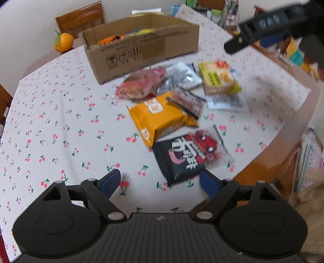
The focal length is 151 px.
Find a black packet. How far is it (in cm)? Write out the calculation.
Pixel: (183, 157)
Edge pixels: (158, 166), (217, 143)
Span in the image = √((217 - 158)² + (166 - 143)²) = 63 px
Actual span ≈ 7.4 cm
Depth = focal length · actual span / span in the image = 151 · 7.4 / 63 = 17.7 cm
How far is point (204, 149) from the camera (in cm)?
16.7
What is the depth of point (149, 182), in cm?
16.6
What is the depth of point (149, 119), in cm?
18.4
